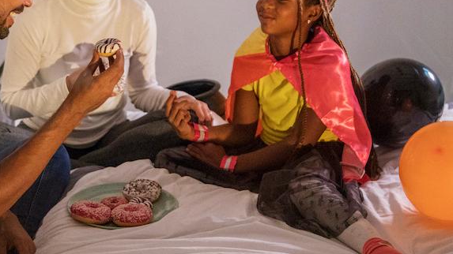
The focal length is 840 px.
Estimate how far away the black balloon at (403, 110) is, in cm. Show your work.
Edge pixels: (398, 58), (398, 149)
Real size ≈ 28.9 cm
Apparent size = 149 - 58 = 91 px
Distance from the camera = focal length × real size / apparent size = 840 × 28.9 / 91 = 266.8 cm
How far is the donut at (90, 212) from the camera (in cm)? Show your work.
Edge pixels: (69, 210), (111, 215)
Real size ≈ 11.3 cm
Apparent size = √((111 - 69)² + (215 - 210)²) = 42 px
Distance from the camera = focal length × real size / apparent size = 840 × 11.3 / 42 = 226.0 cm
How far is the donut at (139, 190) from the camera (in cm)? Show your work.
Edge pixels: (123, 187), (162, 192)
Real size ≈ 11.0 cm
Apparent size = √((162 - 123)² + (192 - 187)²) = 39 px
Distance from the camera = focal length × real size / apparent size = 840 × 11.0 / 39 = 236.9 cm
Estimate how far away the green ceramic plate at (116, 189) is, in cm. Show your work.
Edge pixels: (73, 203), (166, 190)
Real size ≈ 26.8 cm
Apparent size = √((166 - 73)² + (203 - 190)²) = 94 px
Distance from the camera = focal length × real size / apparent size = 840 × 26.8 / 94 = 239.5 cm
